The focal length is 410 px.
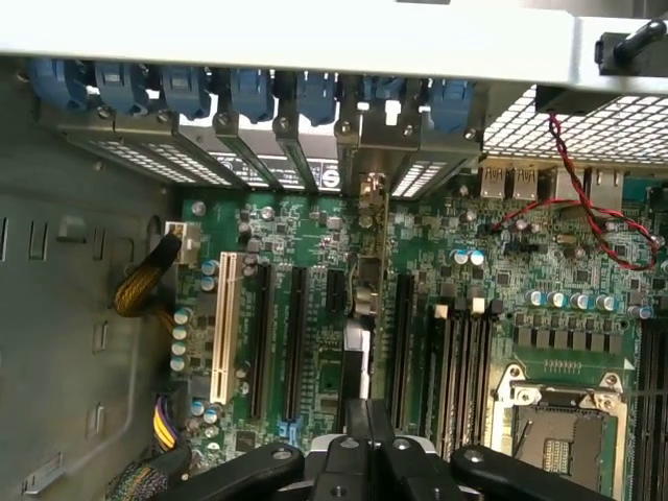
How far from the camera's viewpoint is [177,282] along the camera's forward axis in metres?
0.247

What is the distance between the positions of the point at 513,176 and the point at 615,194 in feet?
0.166

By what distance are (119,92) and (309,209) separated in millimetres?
133

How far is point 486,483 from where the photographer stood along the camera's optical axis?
3.32 inches

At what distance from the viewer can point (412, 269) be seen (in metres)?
0.243

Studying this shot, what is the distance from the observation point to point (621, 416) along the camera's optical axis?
0.772 ft

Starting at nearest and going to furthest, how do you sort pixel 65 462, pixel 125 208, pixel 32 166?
pixel 32 166
pixel 65 462
pixel 125 208

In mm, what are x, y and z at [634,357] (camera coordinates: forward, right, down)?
(237, 176, 60)

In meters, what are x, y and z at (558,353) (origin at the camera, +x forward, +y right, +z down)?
(0.239, 0.132, 0.057)

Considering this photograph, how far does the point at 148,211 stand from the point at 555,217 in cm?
23.2

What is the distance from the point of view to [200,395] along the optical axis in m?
0.240

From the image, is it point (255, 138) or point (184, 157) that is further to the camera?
point (184, 157)

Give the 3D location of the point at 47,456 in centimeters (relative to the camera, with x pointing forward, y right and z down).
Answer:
(15.8, -11.1, 7.8)

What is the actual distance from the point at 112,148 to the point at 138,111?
0.117 ft

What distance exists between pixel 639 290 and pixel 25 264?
0.990 ft

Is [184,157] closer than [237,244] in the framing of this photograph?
Yes

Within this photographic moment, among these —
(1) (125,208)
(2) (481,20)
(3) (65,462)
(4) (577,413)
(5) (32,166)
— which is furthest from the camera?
(4) (577,413)

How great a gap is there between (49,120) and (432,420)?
23.2 centimetres

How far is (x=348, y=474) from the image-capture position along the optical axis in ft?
0.278

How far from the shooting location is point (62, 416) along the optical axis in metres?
0.165

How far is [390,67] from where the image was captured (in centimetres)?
9.3

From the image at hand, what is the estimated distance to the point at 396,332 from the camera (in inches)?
9.39

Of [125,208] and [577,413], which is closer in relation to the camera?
[125,208]
